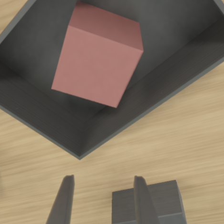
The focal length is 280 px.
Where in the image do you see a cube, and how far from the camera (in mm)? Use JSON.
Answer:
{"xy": [98, 55], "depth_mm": 181}

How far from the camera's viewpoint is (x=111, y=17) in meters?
0.20

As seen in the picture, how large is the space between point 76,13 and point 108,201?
0.886 feet

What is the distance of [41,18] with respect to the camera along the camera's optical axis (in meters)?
0.22

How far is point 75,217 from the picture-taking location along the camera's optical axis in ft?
1.34

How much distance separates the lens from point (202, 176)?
1.127 ft

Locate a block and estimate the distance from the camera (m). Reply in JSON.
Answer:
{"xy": [161, 202], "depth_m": 0.330}

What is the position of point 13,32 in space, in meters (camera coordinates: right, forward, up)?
(-0.080, 0.225, 0.065)

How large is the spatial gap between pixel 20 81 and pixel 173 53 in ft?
0.45

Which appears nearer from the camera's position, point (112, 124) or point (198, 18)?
point (198, 18)

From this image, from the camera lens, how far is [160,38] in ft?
0.74

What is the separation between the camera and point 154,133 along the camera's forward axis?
11.76 inches

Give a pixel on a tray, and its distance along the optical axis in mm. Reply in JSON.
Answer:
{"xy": [157, 76], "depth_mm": 232}

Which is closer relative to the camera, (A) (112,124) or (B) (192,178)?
(A) (112,124)

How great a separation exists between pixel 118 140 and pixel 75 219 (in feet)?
0.58

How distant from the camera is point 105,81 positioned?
194 mm

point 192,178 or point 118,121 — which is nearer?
point 118,121

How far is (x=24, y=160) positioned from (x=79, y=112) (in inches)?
4.17

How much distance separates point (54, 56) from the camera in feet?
0.78

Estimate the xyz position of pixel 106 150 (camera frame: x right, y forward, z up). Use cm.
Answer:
(-0.7, 31.7, -4.5)
